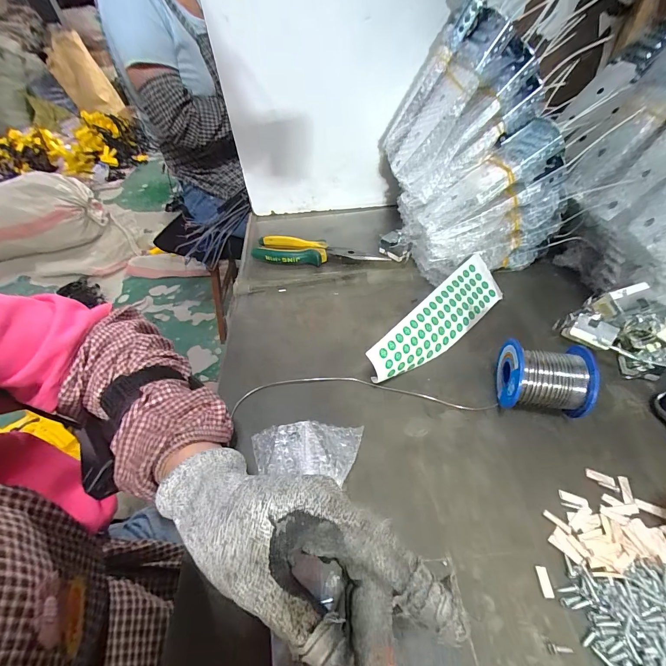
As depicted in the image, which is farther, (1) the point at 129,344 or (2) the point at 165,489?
(1) the point at 129,344

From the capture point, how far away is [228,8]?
385mm

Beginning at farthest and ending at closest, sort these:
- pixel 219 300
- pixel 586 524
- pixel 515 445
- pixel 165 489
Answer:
1. pixel 219 300
2. pixel 515 445
3. pixel 586 524
4. pixel 165 489

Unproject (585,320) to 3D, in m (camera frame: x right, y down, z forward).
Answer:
(0.259, -0.013, 0.343)

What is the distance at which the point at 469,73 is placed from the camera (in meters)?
0.368

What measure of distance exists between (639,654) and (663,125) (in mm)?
442

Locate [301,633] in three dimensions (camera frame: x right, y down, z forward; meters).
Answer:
(-0.014, 0.136, 0.152)

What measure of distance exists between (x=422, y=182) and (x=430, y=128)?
6.0 centimetres

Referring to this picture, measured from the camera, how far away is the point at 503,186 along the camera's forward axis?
376 millimetres

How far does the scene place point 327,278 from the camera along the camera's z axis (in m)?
0.464

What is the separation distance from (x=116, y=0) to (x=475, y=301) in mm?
972

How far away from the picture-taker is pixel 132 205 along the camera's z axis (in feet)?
7.782

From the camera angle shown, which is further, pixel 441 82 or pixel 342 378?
pixel 441 82

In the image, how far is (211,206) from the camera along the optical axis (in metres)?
1.017

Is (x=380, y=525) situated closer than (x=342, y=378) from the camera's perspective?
Yes

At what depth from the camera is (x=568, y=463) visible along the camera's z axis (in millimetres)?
284

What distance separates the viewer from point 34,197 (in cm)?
179.7

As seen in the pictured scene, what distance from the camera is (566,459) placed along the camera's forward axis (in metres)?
0.287

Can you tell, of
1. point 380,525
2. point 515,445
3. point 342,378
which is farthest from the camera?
point 342,378

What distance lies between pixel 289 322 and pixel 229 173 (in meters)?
0.749

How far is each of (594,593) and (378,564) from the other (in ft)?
0.620

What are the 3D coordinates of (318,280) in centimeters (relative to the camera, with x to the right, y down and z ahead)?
(-1.9, -7.2, 46.3)

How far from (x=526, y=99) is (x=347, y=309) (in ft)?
1.008
